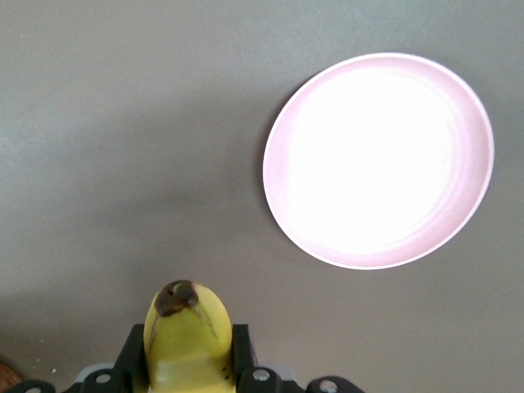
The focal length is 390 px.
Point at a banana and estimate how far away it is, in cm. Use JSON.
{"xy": [187, 327], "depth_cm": 12.5}
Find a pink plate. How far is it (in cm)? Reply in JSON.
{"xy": [378, 161], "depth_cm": 35.4}
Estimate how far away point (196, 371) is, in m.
0.129
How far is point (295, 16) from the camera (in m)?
0.330
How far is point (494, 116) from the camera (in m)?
0.336
